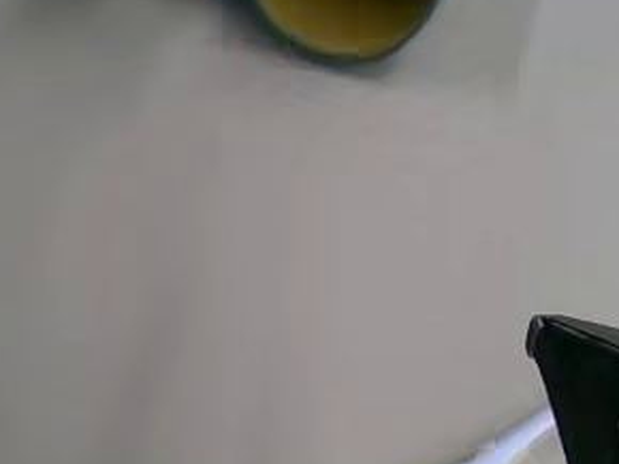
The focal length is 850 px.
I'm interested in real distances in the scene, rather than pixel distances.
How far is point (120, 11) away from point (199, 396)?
0.18 meters

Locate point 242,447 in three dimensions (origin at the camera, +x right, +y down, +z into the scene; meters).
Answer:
(-0.019, 0.060, 0.230)

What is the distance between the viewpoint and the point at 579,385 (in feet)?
0.32

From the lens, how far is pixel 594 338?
3.70 inches

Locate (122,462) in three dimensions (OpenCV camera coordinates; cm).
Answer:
(-5.1, 6.3, 22.3)

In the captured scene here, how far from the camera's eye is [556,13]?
0.36 metres

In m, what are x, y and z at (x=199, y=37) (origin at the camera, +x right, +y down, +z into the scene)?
(-0.045, -0.078, 0.339)

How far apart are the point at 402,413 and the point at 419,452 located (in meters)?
0.01

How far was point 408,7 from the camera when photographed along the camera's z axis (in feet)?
1.06

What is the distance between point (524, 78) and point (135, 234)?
0.16m

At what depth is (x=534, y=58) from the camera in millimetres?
341

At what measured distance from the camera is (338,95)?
0.32 metres

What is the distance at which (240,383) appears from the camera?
0.794ft

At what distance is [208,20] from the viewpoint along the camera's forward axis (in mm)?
346

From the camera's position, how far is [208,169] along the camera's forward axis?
29.5 cm

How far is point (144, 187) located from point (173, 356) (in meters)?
0.07
